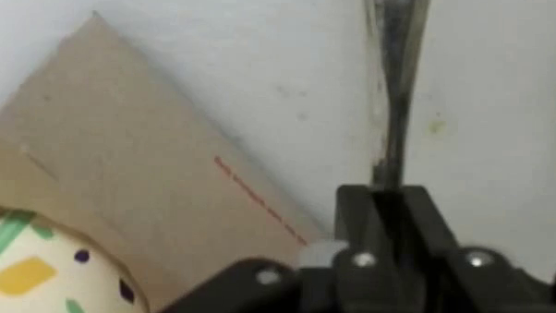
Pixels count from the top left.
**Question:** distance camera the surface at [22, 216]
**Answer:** Approx. 21 cm.

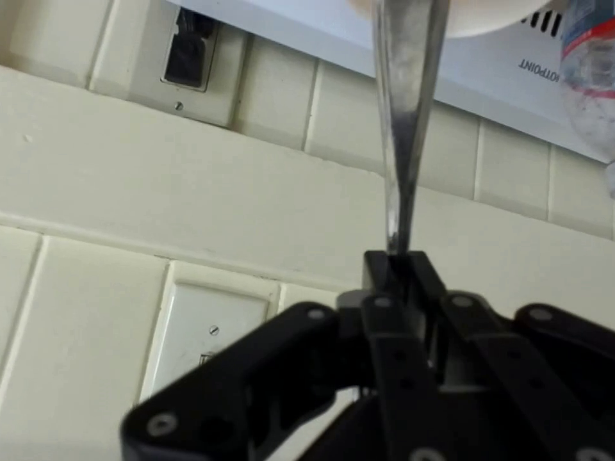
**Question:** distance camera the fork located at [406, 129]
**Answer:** Approx. 15 cm.

